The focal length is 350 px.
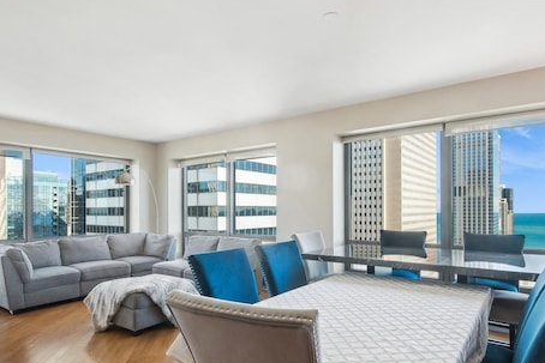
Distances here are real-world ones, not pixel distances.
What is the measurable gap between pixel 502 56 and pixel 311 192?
8.42 ft

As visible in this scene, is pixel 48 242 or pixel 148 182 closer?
pixel 48 242

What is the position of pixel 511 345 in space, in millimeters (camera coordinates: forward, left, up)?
(2049, -1449, -1000)

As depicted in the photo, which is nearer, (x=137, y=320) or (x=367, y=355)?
(x=367, y=355)

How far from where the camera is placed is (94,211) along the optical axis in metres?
6.25

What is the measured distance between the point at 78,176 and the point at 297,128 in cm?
392

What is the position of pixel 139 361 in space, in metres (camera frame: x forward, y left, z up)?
(2.74, 1.09, -1.48)

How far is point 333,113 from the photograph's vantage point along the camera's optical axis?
470cm

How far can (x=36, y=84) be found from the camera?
3.60 metres

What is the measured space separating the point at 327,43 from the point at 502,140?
2.33 metres

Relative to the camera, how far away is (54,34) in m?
2.62

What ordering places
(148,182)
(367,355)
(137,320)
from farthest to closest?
1. (148,182)
2. (137,320)
3. (367,355)

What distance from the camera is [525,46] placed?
290cm

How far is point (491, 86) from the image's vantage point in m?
3.59

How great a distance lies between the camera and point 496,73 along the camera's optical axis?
349 centimetres

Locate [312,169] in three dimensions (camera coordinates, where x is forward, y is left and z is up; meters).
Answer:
(4.83, -0.56, 0.15)

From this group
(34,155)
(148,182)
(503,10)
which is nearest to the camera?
(503,10)

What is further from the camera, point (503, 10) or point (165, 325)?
point (165, 325)

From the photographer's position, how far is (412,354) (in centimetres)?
122

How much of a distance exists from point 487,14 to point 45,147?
5.77 meters

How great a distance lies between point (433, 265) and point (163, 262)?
390 cm

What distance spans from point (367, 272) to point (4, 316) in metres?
4.11

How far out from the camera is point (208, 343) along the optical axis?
98cm
